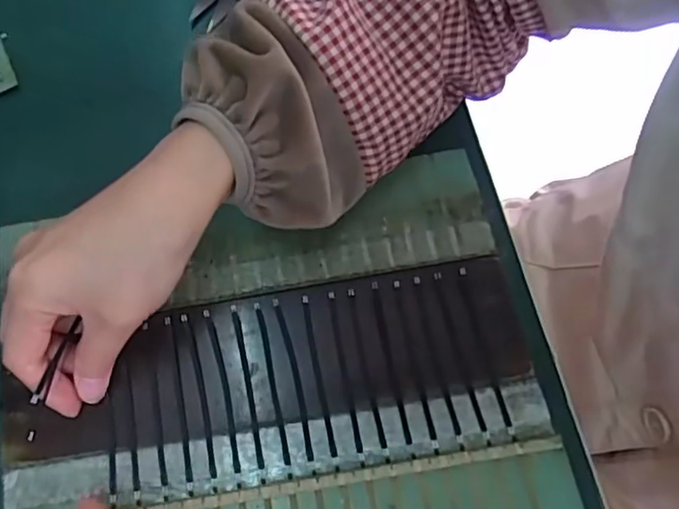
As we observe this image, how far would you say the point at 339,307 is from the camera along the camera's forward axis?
0.319 meters

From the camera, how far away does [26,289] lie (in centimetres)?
23.7

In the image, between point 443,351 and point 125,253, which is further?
point 443,351

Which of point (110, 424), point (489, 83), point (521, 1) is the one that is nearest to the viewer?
point (110, 424)

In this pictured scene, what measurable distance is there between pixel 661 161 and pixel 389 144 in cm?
11.8

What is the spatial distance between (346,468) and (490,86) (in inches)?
9.02

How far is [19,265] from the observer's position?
0.237 meters

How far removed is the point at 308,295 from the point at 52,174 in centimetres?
16.9

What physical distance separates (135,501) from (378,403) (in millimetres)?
127

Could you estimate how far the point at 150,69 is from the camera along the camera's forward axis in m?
0.372

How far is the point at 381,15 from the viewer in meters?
0.300

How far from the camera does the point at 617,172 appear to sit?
519 millimetres

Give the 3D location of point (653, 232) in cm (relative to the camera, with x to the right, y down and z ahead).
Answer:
(13.9, -1.0, 29.1)

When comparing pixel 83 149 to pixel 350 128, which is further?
pixel 83 149

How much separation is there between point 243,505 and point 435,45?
0.783 ft

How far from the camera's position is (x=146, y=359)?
0.298 m

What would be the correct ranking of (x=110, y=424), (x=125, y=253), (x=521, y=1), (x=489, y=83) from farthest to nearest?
1. (x=489, y=83)
2. (x=521, y=1)
3. (x=110, y=424)
4. (x=125, y=253)

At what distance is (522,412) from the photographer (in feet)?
1.007

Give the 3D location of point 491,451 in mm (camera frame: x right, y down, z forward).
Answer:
(70, 93, 296)

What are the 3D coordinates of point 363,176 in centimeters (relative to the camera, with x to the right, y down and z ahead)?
(1.1, -4.0, 31.5)

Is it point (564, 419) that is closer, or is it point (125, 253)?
point (125, 253)

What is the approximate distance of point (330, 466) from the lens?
0.292 m

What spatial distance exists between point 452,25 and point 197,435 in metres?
0.241
